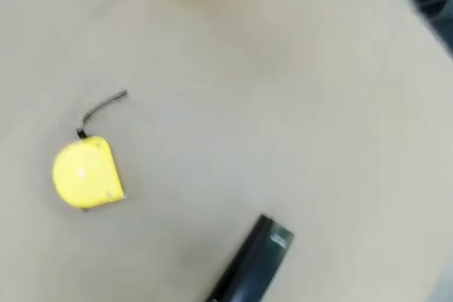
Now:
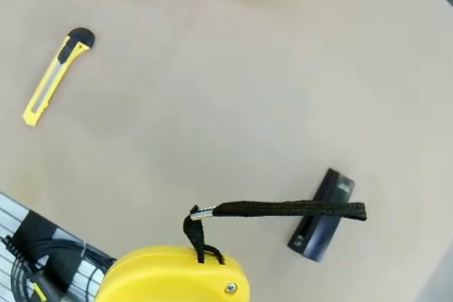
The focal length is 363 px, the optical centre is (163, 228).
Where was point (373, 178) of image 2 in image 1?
[321, 231]
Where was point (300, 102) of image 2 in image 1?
[231, 125]
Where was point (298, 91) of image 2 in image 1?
[229, 111]
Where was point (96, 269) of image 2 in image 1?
out of view
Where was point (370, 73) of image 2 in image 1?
[327, 97]
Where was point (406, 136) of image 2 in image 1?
[368, 181]
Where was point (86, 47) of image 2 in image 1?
out of view
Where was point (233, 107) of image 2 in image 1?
[140, 124]
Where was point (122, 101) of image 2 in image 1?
[6, 105]
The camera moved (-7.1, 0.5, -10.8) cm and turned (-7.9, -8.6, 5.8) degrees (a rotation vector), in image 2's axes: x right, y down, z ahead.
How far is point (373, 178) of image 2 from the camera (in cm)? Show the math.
In image 1: (321, 231)
Lens distortion: too large to triangulate
Depth: about 43.2 cm
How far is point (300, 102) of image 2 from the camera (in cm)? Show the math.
In image 1: (231, 125)
Lens distortion: too large to triangulate
Depth: about 41.6 cm
